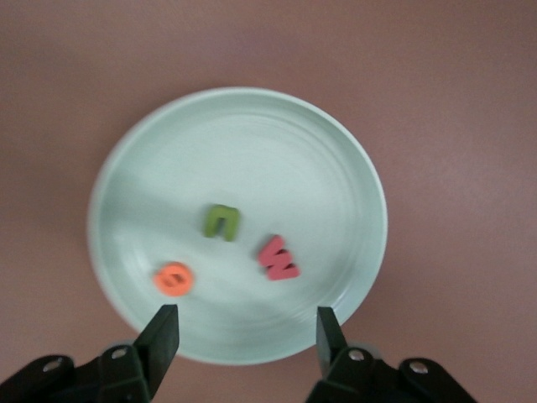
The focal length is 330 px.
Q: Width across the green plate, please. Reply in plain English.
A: The width of the green plate is 0.20 meters.
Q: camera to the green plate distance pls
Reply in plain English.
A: Along the camera's viewing axis, the green plate is 0.23 meters out.
